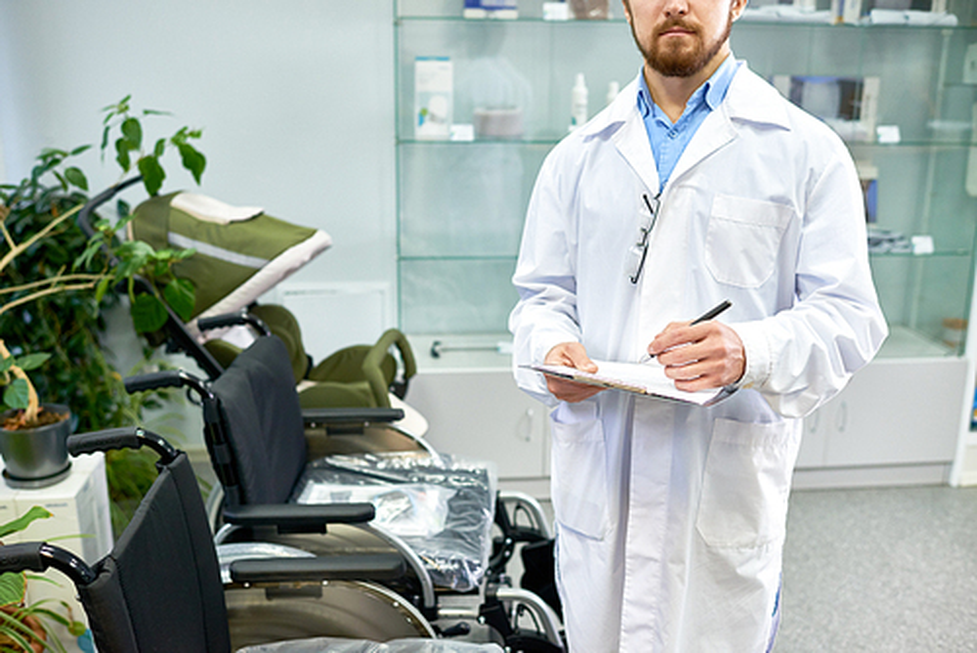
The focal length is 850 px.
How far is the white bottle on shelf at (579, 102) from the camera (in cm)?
314.8
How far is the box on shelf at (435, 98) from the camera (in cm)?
314.8
